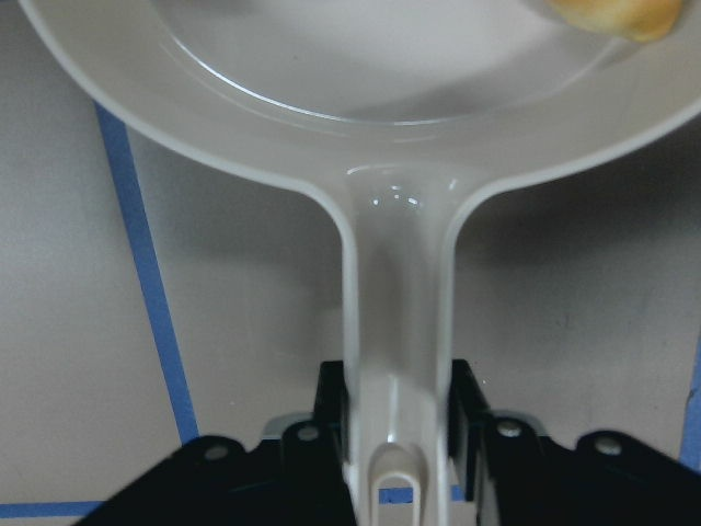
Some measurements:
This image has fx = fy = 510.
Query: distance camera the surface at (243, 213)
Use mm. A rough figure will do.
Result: 205
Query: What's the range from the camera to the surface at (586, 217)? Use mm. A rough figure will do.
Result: 203
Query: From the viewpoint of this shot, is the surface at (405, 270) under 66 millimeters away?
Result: No.
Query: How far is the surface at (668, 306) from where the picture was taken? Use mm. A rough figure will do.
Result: 216
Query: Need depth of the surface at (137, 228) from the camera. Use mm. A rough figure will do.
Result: 207
